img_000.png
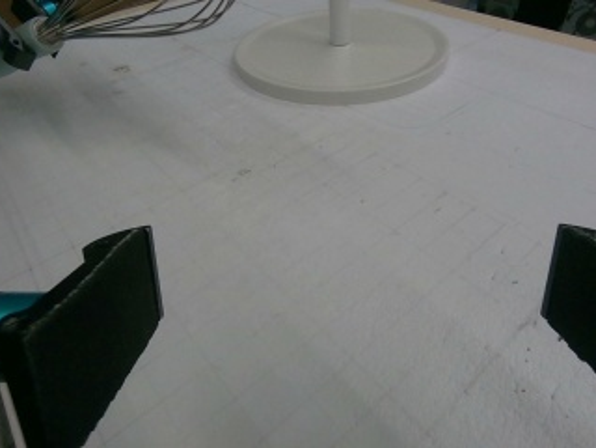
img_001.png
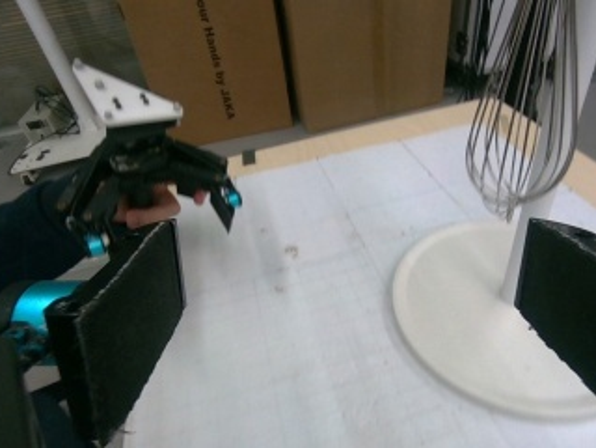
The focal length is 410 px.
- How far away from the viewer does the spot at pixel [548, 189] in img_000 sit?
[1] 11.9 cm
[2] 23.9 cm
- 2
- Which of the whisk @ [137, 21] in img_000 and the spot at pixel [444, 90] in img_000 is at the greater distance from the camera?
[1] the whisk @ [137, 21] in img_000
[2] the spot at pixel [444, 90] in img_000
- 1
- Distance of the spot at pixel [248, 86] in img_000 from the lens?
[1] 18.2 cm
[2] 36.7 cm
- 2
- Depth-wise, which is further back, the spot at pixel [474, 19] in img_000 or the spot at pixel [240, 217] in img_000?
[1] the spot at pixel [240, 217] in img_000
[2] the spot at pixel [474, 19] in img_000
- 2
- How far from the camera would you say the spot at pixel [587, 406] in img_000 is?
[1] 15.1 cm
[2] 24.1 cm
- 1
